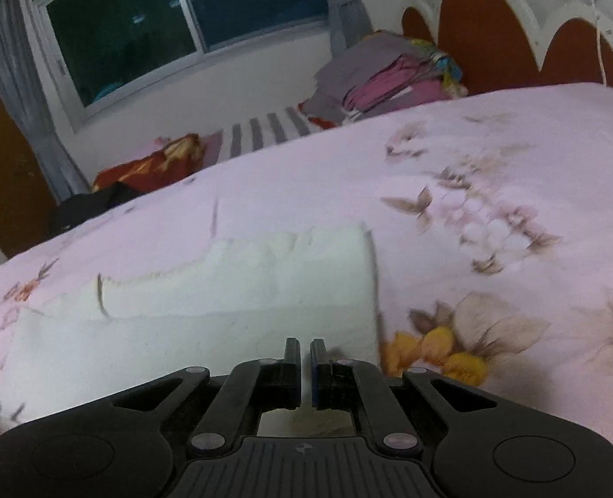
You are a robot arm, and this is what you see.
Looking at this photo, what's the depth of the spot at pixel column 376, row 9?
About 1.51 meters.
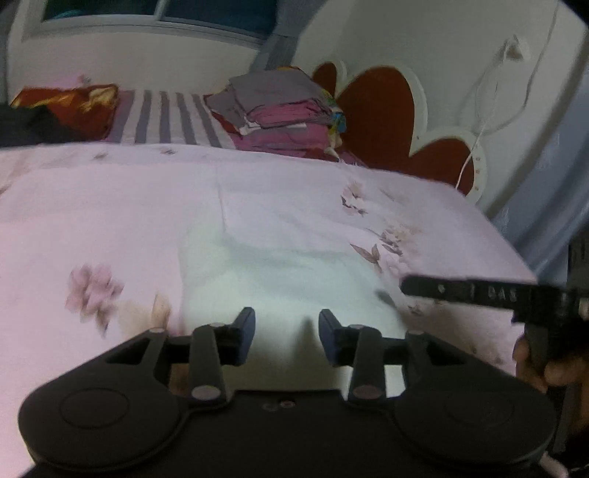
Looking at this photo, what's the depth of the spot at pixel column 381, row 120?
About 1.27 meters.
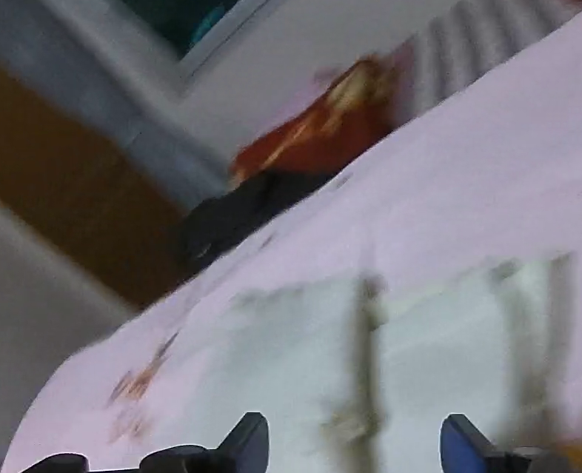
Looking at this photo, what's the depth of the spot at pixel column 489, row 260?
About 0.31 meters.
